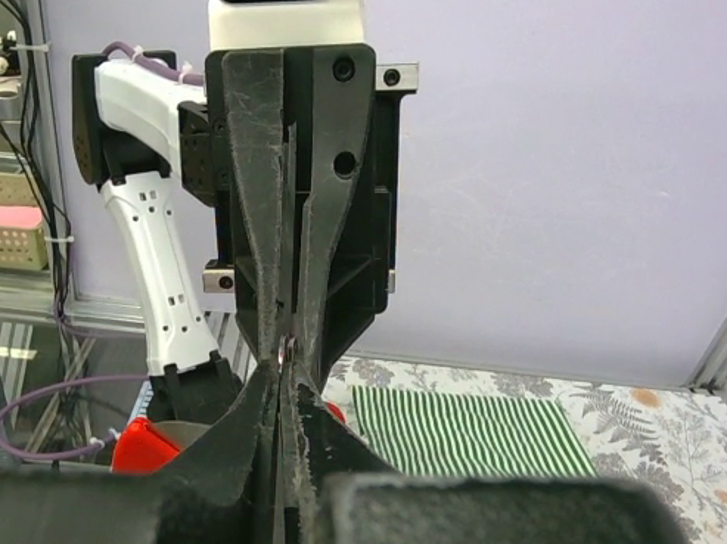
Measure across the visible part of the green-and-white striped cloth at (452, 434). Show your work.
Real size: about 27.7 cm
Endpoints: (359, 428), (579, 444)
Apparent size = sqrt((579 - 359)^2 + (444 - 428)^2) = 221 px
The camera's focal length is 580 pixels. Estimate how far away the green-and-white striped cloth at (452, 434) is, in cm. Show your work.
Distance = focal length * real size / apparent size = 580 * 27.7 / 221 = 72.7 cm
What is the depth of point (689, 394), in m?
0.847
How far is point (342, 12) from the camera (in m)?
0.203
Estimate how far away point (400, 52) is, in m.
0.693
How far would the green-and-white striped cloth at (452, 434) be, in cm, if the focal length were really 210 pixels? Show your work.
Distance = focal length * real size / apparent size = 210 * 27.7 / 221 = 26.3 cm
